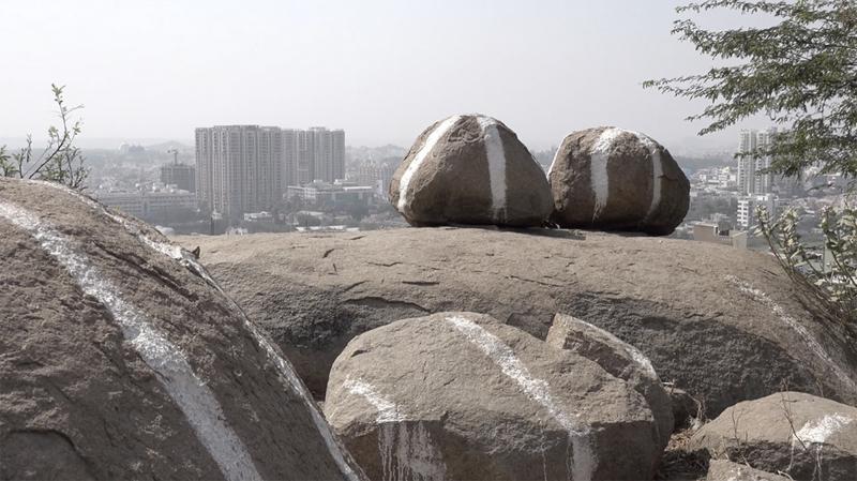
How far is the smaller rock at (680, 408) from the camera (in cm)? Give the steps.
Endpoints: (667, 385), (677, 431)
True span ≈ 26.4 cm
Span in the image = √((677 - 667)² + (431 - 385)²) = 47 px
Focal length ≈ 990 px
Distance from the camera = focal length · true span / span in the image = 990 · 26.4 / 47 = 556.1 cm
